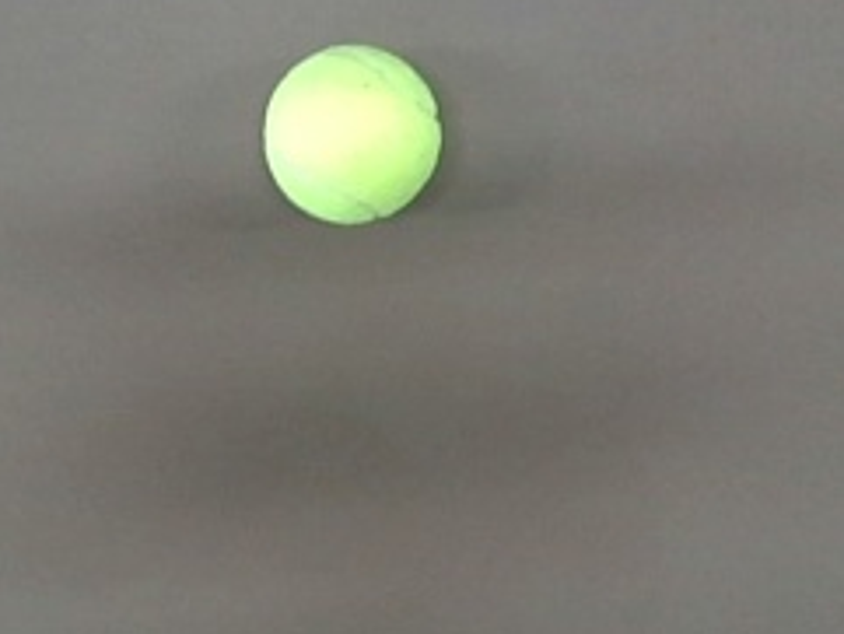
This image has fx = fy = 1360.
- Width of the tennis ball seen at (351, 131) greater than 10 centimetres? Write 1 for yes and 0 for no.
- 0
